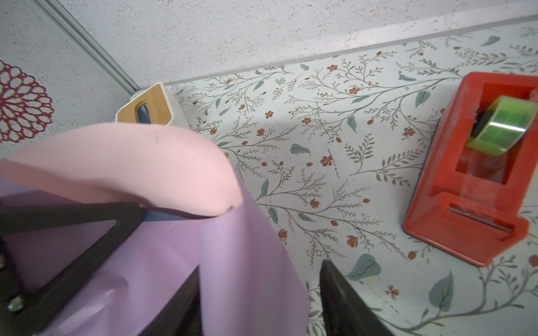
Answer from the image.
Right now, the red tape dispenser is 21 cm from the gripper tips.
